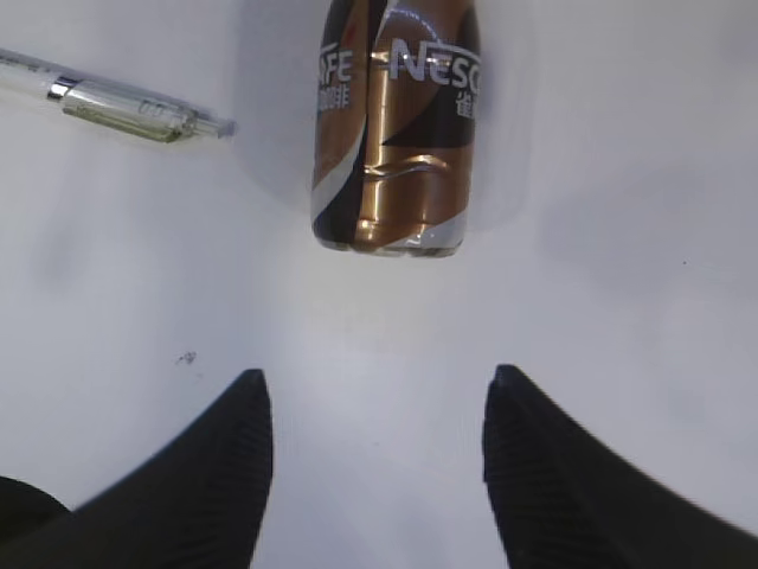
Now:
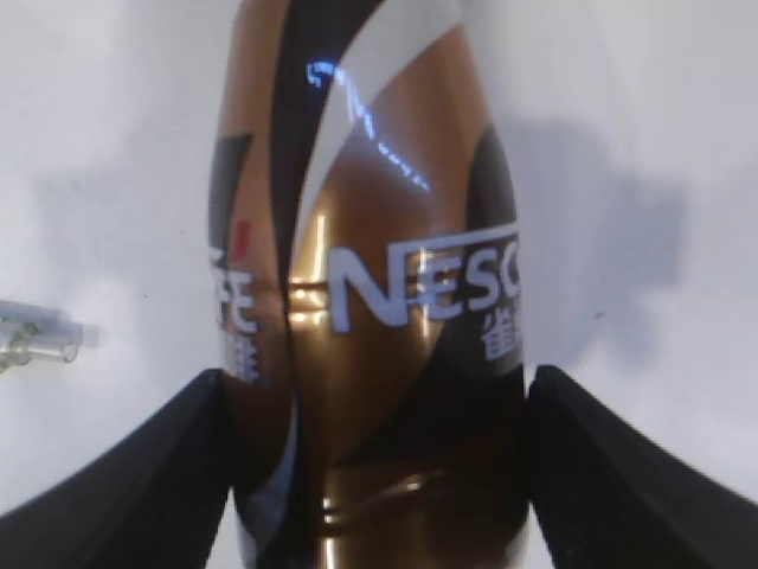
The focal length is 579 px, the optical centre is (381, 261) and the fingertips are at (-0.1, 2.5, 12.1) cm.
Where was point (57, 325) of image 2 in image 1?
[209, 116]
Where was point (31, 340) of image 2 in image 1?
[197, 121]
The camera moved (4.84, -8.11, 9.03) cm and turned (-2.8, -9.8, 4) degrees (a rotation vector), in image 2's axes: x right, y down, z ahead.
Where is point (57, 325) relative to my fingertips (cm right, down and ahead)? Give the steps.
Match in image 1: (209, 116)
Lens distortion: small
Without the rotation = (209, 116) rotated by (2.8, 9.8, -4) degrees = (301, 100)
Parallax in x = 301 - 57 = 244 px
Pixels from centre = 301 - 381 = -80 px
Depth = (focal length × move right - pixels from centre × move ahead) / parallax = (579 × 4.84 - (-80) × 9.03) / 244 = (2802.36 - (-722.4)) / 244 = 3524.76 / 244 = 14.4 cm
Right of the camera = (x - centre x) × depth / focal length = (57 - 381) × 14.4 / 579 = -8.1 cm
Down from the camera = (y - centre y) × depth / focal length = (325 - 261) × 14.4 / 579 = 1.6 cm
From the fingertips = (right, down, depth) - fingertips = (-8.1, 1.6, 14.4) - (-0.1, 2.5, 12.1) = (-8.0, -0.9, 2.3) cm
Between the fingers? no
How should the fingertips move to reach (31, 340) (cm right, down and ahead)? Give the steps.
Match in image 1: (197, 121)
Lens distortion: small
Without the rotation = (197, 121) rotated by (2.8, 9.8, -4) degrees = (290, 106)
Parallax in x = 290 - 31 = 259 px
Pixels from centre = 290 - 381 = -91 px
Depth = (focal length × move right - pixels from centre × move ahead) / parallax = (579 × 4.84 - (-91) × 9.03) / 259 = (2802.36 - (-821.73)) / 259 = 3624.09 / 259 = 14.0 cm
Right of the camera = (x - centre x) × depth / focal length = (31 - 381) × 14.0 / 579 = -8.5 cm
Down from the camera = (y - centre y) × depth / focal length = (340 - 261) × 14.0 / 579 = 1.9 cm
From the fingertips = (right, down, depth) - fingertips = (-8.5, 1.9, 14.0) - (-0.1, 2.5, 12.1) = (-8.4, -0.6, 1.9) cm
Between the fingers? no
